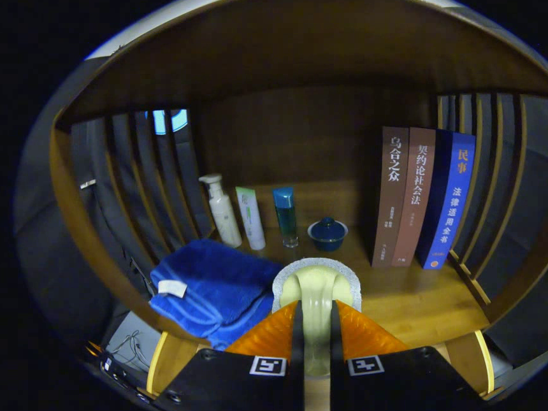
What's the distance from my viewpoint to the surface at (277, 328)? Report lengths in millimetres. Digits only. 93
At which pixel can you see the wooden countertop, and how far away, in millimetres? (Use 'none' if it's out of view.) (415, 300), 228 mm
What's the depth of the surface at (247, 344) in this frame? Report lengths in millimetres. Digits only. 77
